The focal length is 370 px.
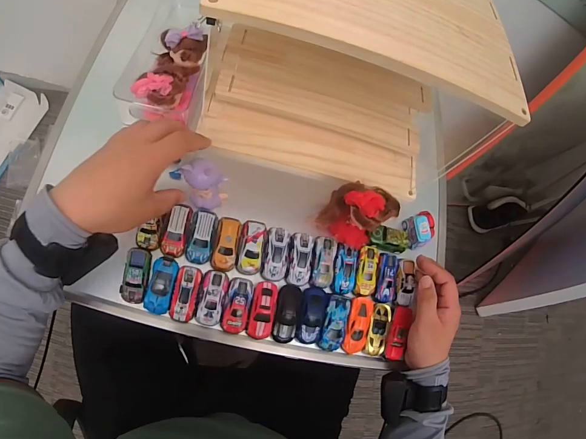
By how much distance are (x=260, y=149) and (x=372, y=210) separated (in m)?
0.175

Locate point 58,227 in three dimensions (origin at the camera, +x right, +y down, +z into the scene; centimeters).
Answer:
(-18.6, 0.9, 25.7)

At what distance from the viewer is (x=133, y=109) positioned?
41.3 cm

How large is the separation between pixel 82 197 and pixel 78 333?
1.112ft

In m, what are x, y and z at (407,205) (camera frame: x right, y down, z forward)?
(0.169, -0.017, 0.529)

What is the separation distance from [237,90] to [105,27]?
10.52 inches

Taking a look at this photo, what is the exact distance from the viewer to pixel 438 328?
16.35 inches

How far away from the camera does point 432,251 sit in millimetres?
527

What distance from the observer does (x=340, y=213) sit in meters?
0.476

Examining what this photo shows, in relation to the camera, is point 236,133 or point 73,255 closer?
point 73,255

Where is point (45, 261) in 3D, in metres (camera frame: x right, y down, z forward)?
(-0.204, 0.039, 0.261)

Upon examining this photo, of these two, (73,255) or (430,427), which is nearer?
(73,255)

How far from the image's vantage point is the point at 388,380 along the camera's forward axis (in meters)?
0.437

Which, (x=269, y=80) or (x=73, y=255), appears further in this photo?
(x=269, y=80)

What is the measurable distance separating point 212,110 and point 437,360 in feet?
1.457

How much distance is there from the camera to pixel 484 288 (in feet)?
4.493

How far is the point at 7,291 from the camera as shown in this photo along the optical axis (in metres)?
0.243

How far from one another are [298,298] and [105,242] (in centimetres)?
23.3

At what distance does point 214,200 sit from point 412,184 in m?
0.290

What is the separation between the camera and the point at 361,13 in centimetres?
28.1

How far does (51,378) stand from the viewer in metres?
0.861
